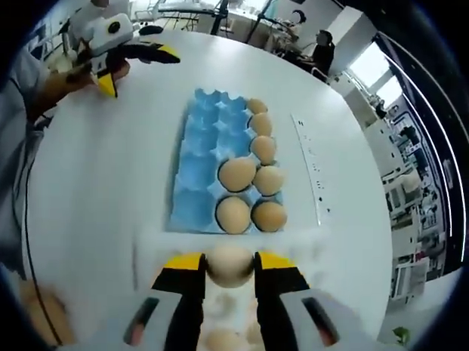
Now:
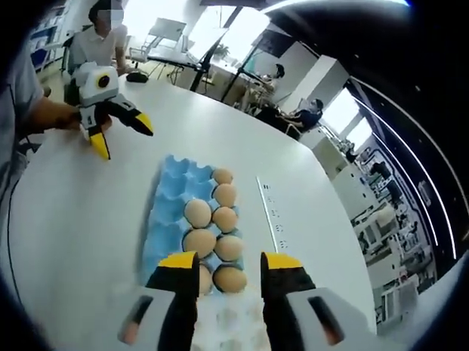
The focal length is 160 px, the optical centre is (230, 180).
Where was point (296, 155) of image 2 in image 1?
[327, 98]
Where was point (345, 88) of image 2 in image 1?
[374, 43]
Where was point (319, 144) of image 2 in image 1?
[349, 94]
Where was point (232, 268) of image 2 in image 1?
[272, 203]
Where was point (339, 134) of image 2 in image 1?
[369, 88]
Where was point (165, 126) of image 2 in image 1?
[189, 67]
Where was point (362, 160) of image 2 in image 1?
[391, 119]
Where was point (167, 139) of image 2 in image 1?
[192, 78]
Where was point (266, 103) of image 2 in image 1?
[292, 49]
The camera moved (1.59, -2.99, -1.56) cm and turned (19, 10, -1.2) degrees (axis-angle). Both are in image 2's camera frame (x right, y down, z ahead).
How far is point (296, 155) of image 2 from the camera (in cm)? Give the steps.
Match in image 1: (327, 98)
Lens distortion: too large to triangulate
Depth ≈ 76.0 cm
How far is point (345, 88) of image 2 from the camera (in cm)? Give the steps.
Match in image 1: (374, 43)
Lens distortion: too large to triangulate
Depth ≈ 342.8 cm
